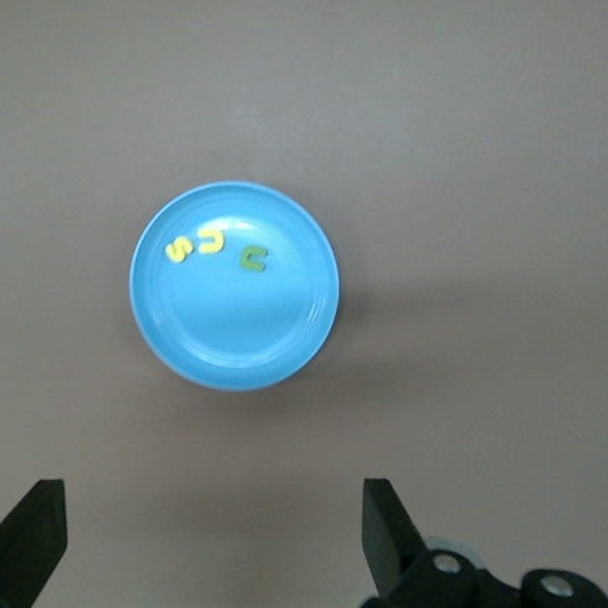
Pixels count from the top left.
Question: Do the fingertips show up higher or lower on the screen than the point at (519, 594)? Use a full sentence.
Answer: The fingertips are higher in the picture.

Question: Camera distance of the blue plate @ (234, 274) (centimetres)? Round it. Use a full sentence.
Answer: The range from the camera to the blue plate @ (234, 274) is 49 centimeters.

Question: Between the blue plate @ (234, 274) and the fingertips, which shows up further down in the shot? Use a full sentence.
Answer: The fingertips are further down in the shot.

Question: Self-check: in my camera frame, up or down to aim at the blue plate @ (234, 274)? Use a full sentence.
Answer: To line up on the blue plate @ (234, 274), the camera view shows the gripper should go up.

